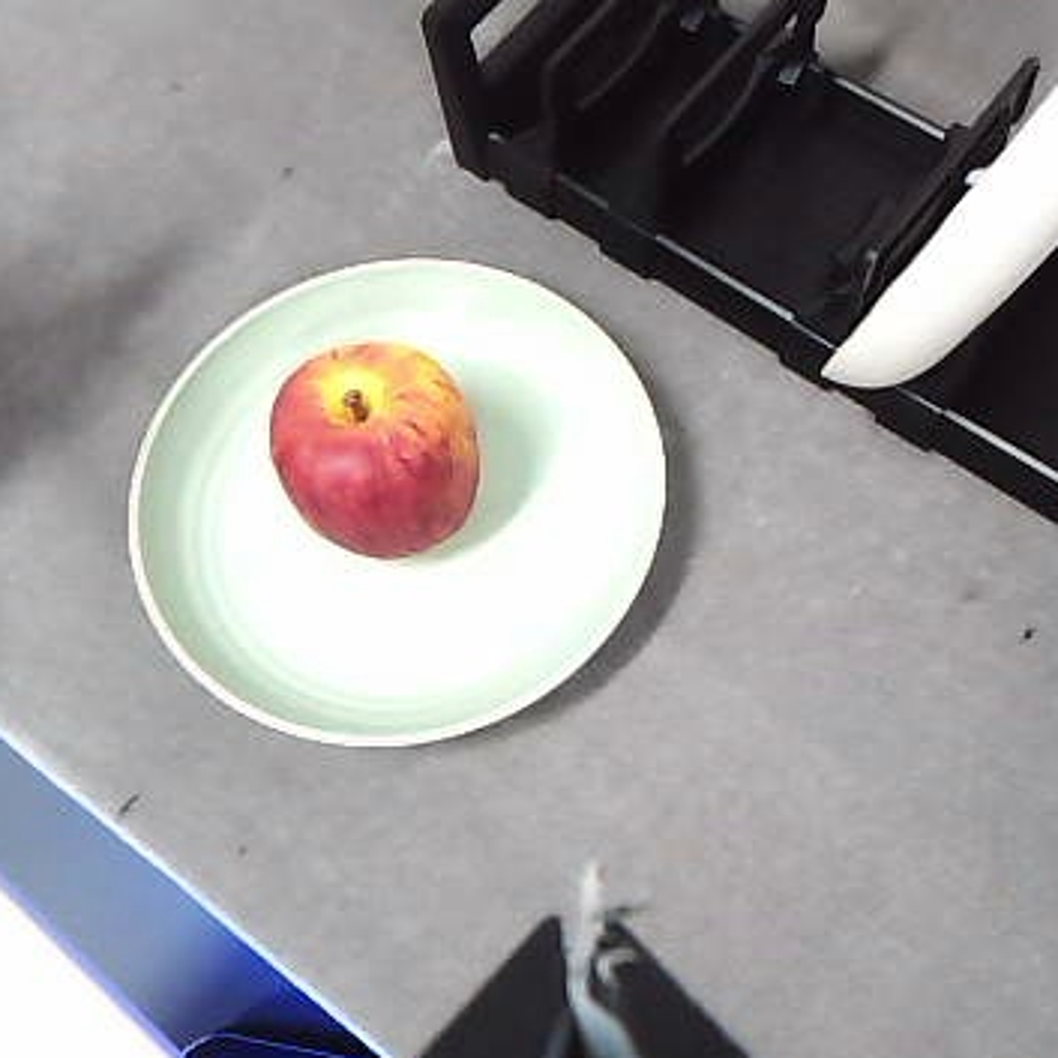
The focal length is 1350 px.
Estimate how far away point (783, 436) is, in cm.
51.5
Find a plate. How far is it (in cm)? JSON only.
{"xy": [534, 561], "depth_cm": 49.8}
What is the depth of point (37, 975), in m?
0.471
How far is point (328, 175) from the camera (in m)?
0.574
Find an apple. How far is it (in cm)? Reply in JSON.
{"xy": [376, 445], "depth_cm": 45.0}
